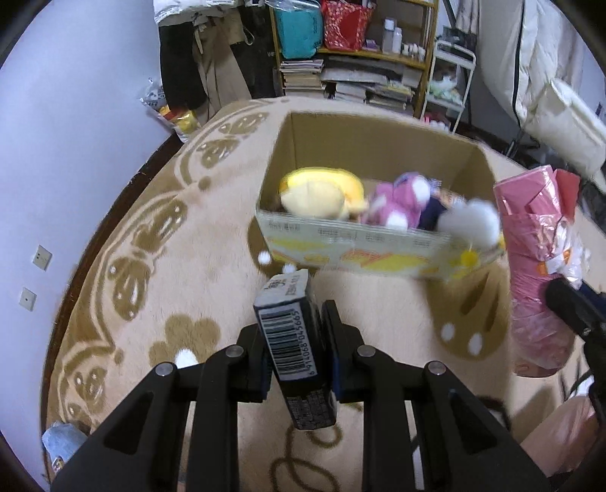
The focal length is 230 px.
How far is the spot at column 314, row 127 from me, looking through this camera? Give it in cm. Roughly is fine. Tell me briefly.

Depth: 25 cm.

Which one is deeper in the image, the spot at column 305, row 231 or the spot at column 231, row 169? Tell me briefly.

The spot at column 231, row 169, by depth.

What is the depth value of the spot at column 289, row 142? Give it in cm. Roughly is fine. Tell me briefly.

25 cm, roughly.

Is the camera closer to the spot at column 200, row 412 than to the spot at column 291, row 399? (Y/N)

Y

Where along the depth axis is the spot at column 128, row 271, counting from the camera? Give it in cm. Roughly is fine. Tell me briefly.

28 cm from the camera.

